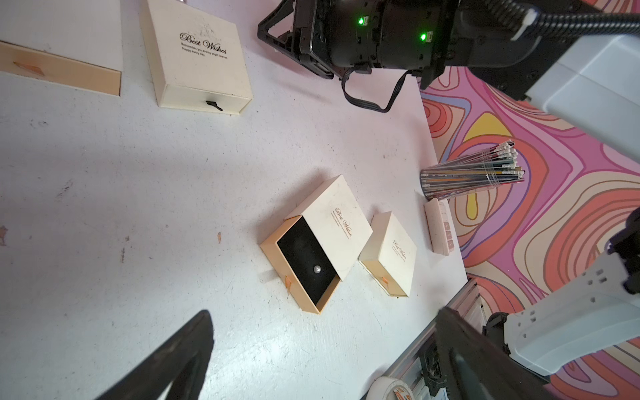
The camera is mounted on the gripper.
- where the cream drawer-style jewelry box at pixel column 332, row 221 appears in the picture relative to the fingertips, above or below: above
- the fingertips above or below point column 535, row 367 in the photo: above
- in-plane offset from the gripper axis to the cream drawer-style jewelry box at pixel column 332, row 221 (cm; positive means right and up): (1, -6)
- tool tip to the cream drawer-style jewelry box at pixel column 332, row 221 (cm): 18
